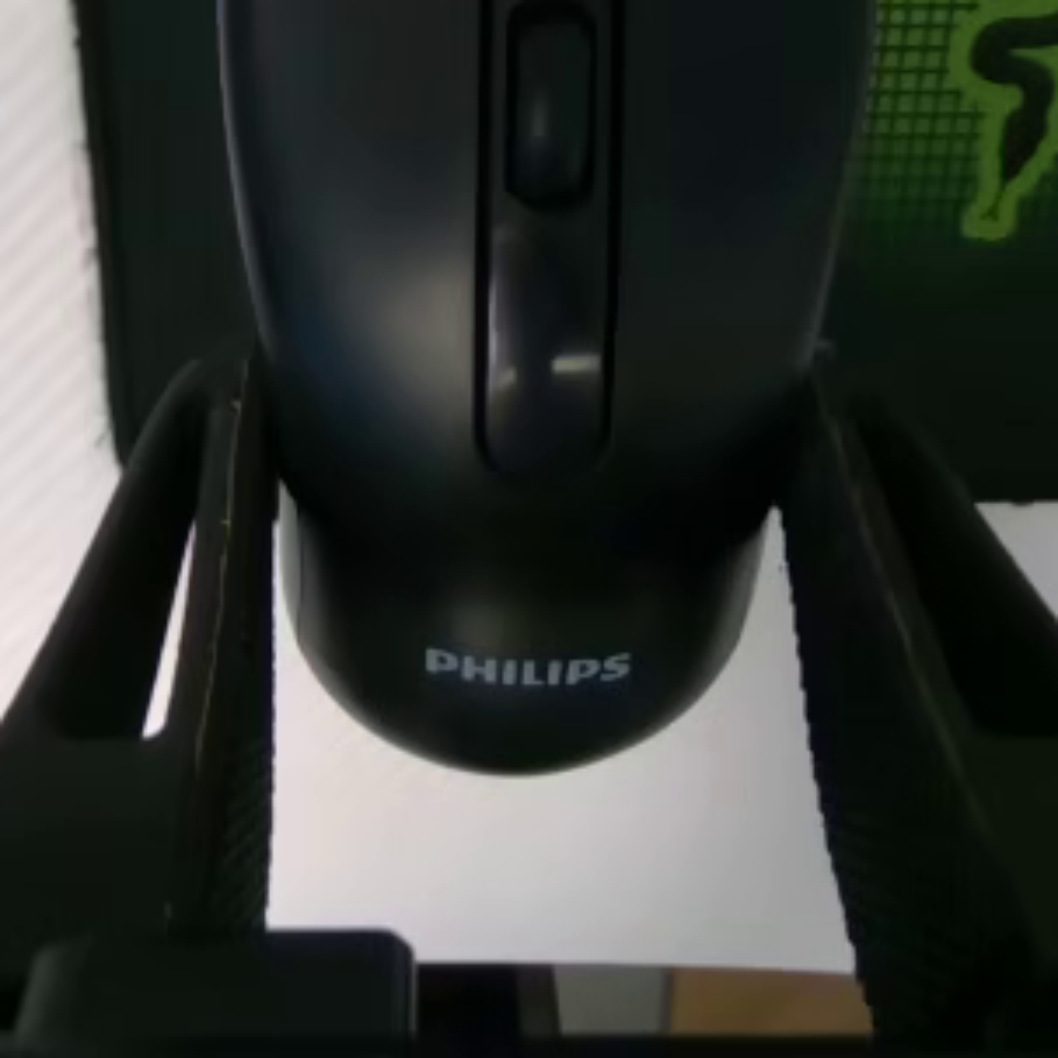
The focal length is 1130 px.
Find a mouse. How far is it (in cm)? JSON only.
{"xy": [542, 15], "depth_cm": 9.2}
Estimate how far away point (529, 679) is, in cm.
10.9
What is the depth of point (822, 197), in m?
0.101
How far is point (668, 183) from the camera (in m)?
0.095
